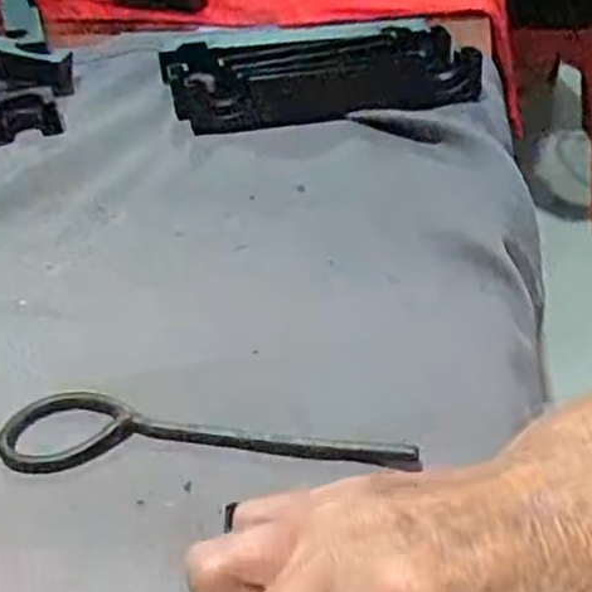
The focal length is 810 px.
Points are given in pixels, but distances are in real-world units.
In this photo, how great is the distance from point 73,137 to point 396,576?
43.2 centimetres

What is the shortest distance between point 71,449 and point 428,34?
1.285 ft

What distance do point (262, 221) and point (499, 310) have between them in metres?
0.145

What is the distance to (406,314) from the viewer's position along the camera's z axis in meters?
0.409

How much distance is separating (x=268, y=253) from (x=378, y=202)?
0.072 m

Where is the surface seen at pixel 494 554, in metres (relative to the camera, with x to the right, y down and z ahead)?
(0.050, 0.065, 0.201)

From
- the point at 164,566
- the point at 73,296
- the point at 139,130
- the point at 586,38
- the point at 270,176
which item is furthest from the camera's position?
the point at 586,38

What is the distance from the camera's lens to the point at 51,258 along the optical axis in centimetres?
45.1

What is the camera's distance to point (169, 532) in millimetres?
309

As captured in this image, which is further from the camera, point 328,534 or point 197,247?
point 197,247

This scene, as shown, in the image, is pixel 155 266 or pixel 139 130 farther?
pixel 139 130

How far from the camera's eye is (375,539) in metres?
0.203

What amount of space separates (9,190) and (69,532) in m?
0.263

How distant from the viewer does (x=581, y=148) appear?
1606 millimetres

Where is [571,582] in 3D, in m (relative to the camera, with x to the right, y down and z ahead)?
(0.070, 0.073, 0.204)

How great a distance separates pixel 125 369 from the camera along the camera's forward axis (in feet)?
1.242

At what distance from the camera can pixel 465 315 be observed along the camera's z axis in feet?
1.315

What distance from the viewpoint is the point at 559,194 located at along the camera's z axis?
152.6cm

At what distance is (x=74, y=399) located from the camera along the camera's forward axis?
0.359 meters

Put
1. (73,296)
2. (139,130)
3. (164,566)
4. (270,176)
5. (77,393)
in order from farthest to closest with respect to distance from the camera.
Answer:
(139,130)
(270,176)
(73,296)
(77,393)
(164,566)

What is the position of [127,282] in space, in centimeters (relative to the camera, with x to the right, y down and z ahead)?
(-9.0, -0.7, 43.2)

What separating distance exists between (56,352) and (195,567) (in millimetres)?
196
